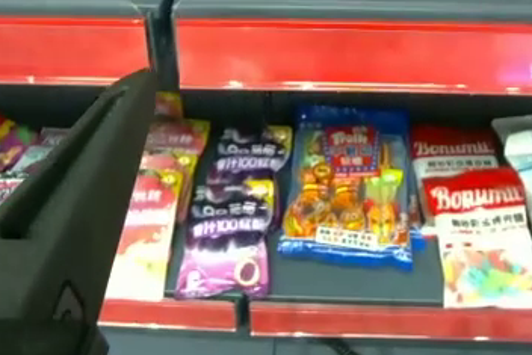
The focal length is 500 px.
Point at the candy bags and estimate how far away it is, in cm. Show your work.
Location: (345, 186)
Endpoints: (292, 182), (407, 190)
Size in pixels = sqrt((407 - 292)^2 + (190 - 182)^2) = 115 px
Actual size ≈ 14.7 cm
Depth = focal length * actual size / size in pixels = 500 * 14.7 / 115 = 63.9 cm
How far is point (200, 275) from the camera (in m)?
0.576
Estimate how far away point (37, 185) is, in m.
0.087
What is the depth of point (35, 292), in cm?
7.0
